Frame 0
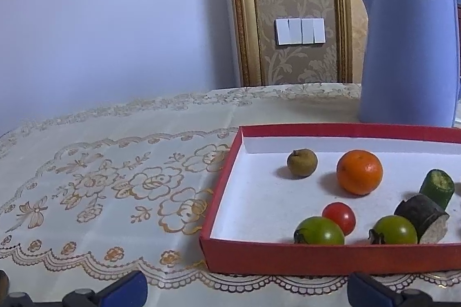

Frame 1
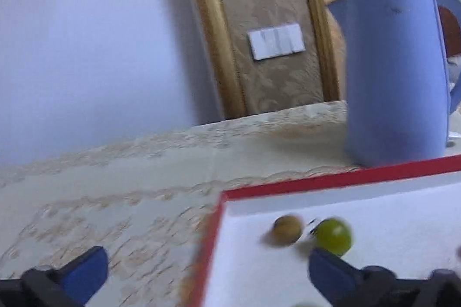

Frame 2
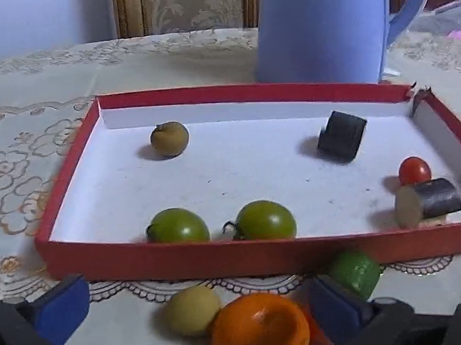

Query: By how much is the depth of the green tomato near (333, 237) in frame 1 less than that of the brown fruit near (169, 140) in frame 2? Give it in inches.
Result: 2.5 in
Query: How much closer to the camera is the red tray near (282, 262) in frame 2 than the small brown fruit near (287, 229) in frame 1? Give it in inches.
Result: 3.1 in
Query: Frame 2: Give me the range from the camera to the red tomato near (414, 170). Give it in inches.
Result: Around 10.3 in
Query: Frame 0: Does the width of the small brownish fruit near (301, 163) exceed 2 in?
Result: No
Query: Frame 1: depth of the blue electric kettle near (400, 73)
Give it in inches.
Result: Around 12.3 in
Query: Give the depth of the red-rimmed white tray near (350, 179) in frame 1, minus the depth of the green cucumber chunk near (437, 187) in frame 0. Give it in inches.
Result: 3.8 in
